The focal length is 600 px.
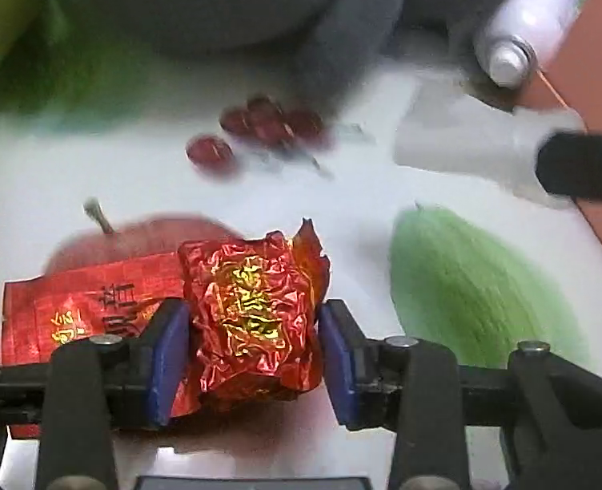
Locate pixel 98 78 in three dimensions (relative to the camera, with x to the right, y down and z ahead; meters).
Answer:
(-0.090, -0.073, 0.250)

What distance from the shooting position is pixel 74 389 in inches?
3.40

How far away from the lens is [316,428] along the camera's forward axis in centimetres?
18.8

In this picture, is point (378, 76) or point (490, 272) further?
point (378, 76)

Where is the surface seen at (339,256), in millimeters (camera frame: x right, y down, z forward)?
(15, 4, 233)

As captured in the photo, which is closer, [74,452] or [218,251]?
[74,452]

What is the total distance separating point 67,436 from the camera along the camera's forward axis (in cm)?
7.4

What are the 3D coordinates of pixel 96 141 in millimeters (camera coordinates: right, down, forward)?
(-82, -41, 229)

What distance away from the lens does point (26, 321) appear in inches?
6.21

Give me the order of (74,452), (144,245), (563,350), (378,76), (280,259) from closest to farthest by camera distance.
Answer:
1. (74,452)
2. (280,259)
3. (144,245)
4. (563,350)
5. (378,76)

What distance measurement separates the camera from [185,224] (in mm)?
220

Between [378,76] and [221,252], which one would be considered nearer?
[221,252]

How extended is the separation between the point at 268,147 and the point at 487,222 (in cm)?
10.8

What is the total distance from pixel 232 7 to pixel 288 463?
164 millimetres

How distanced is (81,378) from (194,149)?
16.5 centimetres

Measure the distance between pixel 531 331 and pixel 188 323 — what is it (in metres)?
0.152

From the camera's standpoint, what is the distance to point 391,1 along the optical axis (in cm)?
27.8

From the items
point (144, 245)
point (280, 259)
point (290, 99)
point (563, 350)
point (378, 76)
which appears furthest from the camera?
point (378, 76)

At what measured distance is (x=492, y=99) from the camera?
337 mm

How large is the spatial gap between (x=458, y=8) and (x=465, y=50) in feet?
0.170

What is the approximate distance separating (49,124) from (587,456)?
22.4 centimetres

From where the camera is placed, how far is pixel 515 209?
0.285 metres

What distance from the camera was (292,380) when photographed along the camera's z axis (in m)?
0.152
